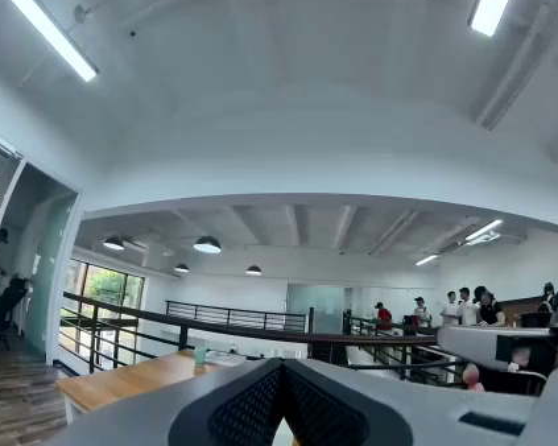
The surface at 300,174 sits 188cm from the camera.
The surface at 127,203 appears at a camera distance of 216cm.
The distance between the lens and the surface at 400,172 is 175cm.
